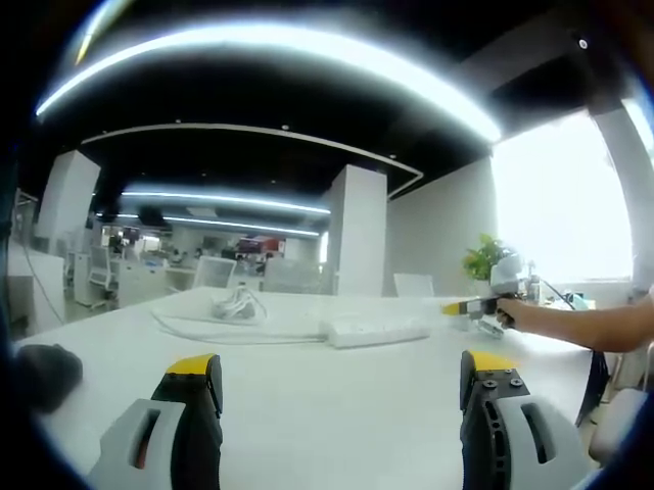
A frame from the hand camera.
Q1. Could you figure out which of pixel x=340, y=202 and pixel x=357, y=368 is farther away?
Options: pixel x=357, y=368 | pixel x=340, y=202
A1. pixel x=340, y=202

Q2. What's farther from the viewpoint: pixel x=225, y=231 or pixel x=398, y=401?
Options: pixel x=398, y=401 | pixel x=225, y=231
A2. pixel x=225, y=231

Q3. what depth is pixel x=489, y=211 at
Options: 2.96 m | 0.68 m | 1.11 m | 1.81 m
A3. 1.81 m

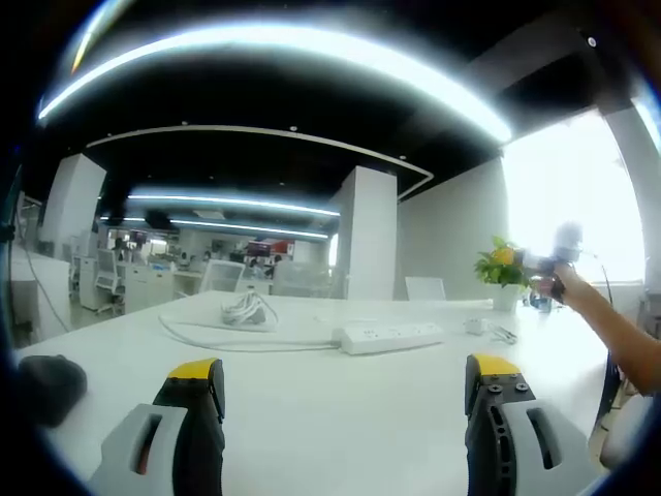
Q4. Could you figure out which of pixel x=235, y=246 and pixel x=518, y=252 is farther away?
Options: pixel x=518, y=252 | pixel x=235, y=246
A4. pixel x=235, y=246

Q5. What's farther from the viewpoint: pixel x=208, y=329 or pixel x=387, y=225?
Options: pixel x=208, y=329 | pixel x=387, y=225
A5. pixel x=387, y=225

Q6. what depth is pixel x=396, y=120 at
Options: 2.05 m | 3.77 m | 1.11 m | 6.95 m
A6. 2.05 m

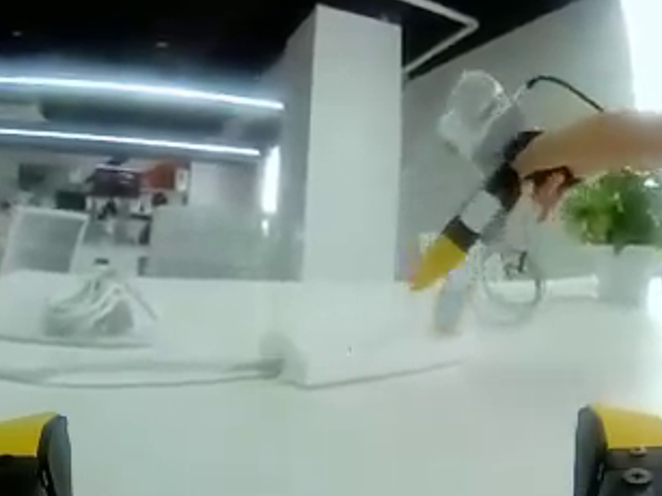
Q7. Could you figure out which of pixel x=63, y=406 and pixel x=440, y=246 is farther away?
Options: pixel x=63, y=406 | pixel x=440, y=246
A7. pixel x=440, y=246

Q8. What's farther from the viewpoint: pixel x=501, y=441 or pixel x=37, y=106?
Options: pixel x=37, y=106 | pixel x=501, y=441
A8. pixel x=37, y=106

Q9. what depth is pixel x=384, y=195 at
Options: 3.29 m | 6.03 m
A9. 3.29 m

